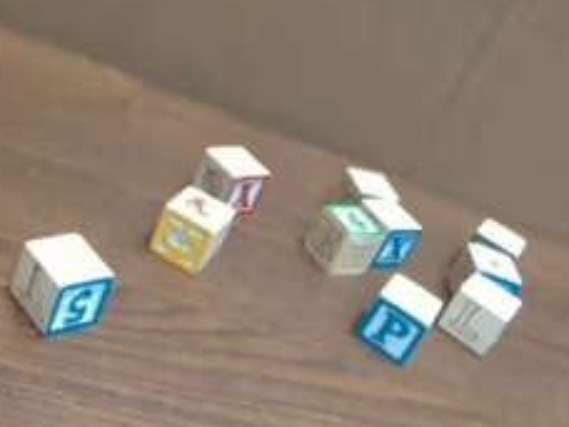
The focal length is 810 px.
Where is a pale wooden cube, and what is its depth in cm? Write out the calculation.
Location: (63, 283)
Opposite edges: (27, 242), (94, 323)
Apparent span = sqrt((94 - 27)^2 + (323 - 242)^2) = 105 px
Actual span ≈ 4.7 cm
Depth = focal length * actual span / apparent span = 810 * 4.7 / 105 = 36.3 cm
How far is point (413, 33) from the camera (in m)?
0.593
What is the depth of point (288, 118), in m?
0.638
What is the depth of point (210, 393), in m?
0.360
